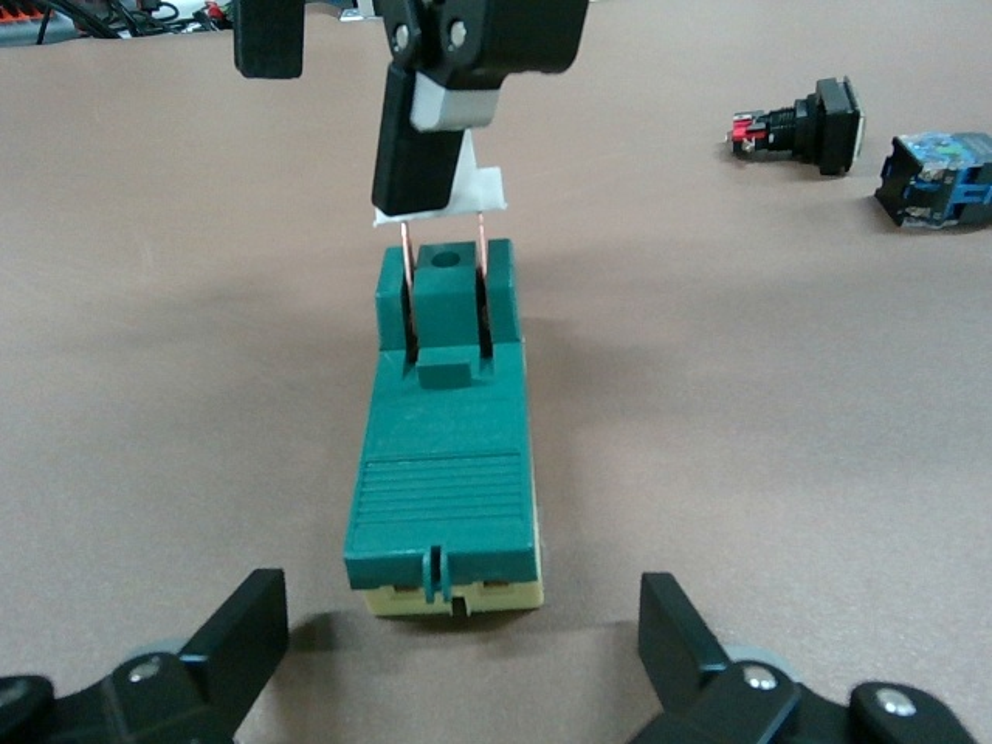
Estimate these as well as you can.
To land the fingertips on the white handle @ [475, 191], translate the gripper 0.00 m right, 0.12 m up and 0.03 m forward.
